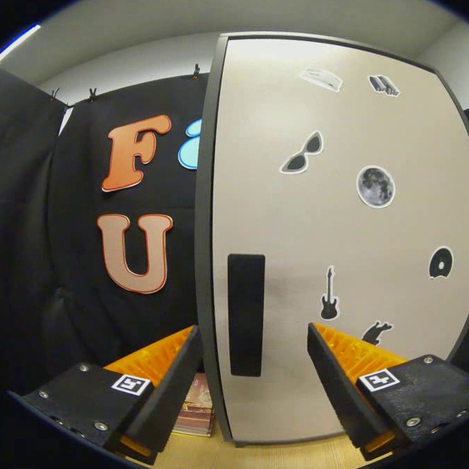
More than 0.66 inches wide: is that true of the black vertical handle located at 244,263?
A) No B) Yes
B) Yes
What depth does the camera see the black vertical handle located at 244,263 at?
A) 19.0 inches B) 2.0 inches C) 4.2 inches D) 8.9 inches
D) 8.9 inches
